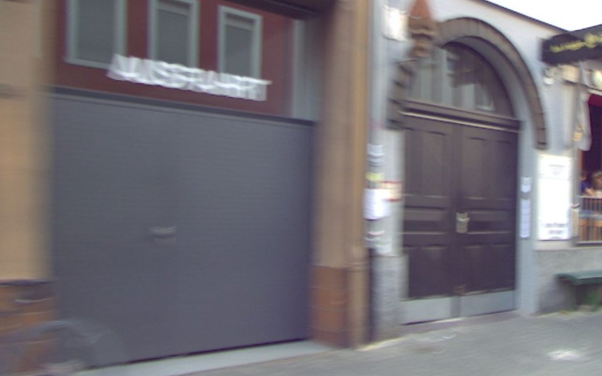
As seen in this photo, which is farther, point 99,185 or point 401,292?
point 401,292

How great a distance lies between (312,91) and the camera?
678cm

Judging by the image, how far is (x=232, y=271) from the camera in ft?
19.7

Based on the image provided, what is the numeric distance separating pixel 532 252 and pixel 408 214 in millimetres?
2135

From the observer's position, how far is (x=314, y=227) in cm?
653

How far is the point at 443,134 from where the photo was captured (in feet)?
24.4

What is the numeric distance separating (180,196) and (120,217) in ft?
1.82

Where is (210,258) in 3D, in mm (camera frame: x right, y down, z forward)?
(-827, 643, 5916)

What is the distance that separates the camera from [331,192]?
638cm

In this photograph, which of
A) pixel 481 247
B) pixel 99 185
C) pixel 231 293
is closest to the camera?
pixel 99 185

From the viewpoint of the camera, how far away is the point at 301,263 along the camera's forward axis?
6422mm

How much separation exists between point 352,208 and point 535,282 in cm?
323

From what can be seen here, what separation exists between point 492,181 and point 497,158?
0.37 meters

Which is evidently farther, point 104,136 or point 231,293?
point 231,293

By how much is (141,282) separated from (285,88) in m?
2.81

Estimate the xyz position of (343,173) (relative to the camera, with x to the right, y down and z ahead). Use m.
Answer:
(0.44, -0.14, 6.28)

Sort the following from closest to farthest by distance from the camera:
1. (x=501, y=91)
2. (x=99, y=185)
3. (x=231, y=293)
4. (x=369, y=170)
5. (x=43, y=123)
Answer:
(x=43, y=123), (x=99, y=185), (x=231, y=293), (x=369, y=170), (x=501, y=91)

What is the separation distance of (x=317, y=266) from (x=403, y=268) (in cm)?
93

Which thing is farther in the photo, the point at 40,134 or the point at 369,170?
the point at 369,170

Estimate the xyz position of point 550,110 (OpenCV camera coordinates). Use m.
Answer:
(3.44, -1.04, 8.14)

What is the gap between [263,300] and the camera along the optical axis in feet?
20.3

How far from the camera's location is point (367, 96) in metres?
6.44

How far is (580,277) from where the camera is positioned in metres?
7.70
